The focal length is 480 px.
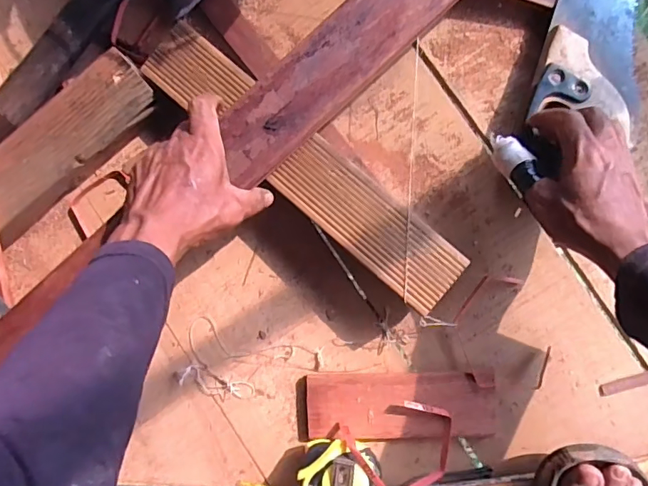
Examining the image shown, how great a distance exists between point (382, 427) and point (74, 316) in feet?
1.055

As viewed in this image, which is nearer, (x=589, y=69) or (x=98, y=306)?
(x=98, y=306)

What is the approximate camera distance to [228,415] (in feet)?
1.670

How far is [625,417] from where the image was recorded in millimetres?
474

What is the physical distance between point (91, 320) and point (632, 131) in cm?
51.1

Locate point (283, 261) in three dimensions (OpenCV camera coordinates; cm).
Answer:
(-4.4, 2.0, 51.2)

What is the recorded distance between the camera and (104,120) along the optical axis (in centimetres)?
49.9

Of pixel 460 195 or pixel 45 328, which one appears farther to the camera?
pixel 460 195

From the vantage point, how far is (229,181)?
1.393ft

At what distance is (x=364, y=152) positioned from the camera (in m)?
0.511

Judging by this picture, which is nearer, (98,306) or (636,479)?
(98,306)

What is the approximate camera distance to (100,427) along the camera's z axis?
0.257 m

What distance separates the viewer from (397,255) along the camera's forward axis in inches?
17.45

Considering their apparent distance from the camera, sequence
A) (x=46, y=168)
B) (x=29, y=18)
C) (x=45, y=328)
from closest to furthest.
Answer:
(x=45, y=328) < (x=46, y=168) < (x=29, y=18)

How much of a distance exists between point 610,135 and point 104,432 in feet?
1.433

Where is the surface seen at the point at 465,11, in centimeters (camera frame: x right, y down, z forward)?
(15.1, -24.7, 51.3)

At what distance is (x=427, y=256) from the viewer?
44.0 centimetres

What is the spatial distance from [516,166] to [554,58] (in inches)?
5.23

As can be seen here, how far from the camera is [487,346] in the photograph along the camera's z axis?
495 millimetres

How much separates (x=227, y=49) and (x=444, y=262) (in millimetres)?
324

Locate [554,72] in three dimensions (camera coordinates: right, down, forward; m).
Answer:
(0.226, -0.167, 0.469)

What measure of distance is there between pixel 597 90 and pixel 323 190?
28.5 centimetres

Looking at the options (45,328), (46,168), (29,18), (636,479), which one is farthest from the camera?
(29,18)
